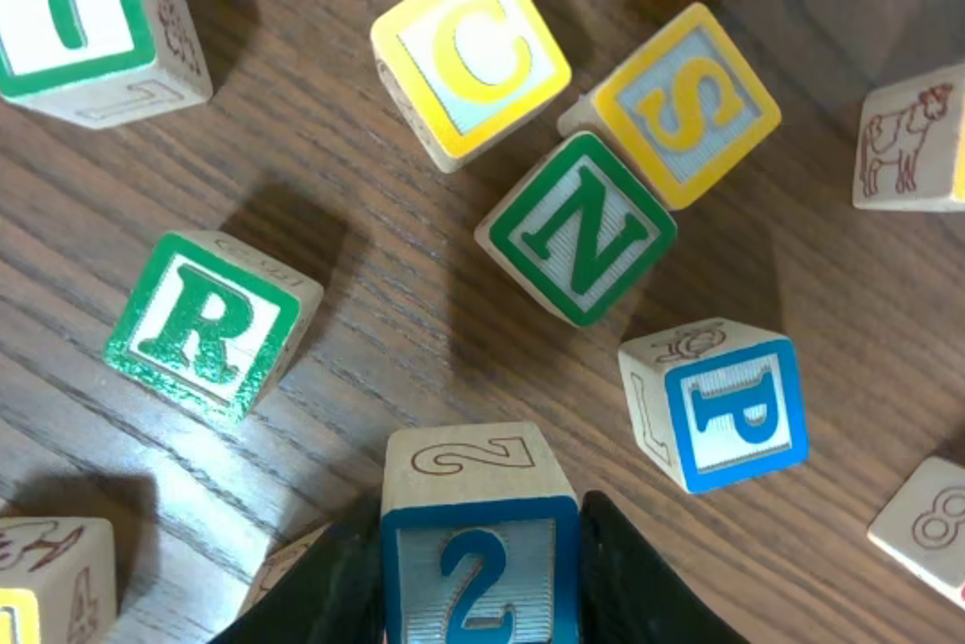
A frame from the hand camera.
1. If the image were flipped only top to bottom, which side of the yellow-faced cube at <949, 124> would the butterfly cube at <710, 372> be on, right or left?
Left
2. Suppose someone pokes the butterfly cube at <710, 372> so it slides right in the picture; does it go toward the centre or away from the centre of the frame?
Away from the centre
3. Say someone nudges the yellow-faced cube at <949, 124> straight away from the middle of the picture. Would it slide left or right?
Right
